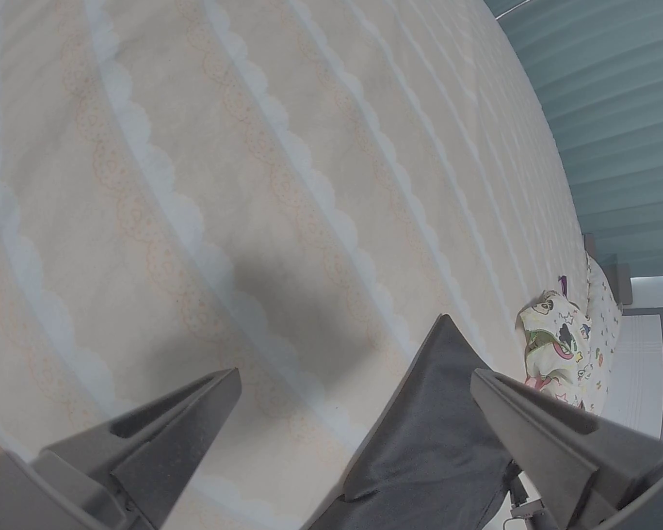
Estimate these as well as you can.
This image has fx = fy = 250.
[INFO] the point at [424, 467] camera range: 15.5 cm
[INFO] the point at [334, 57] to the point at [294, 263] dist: 16.6 cm
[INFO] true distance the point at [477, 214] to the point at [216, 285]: 26.7 cm
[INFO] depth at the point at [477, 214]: 25.4 cm
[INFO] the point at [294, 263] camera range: 14.1 cm
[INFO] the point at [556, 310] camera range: 30.1 cm
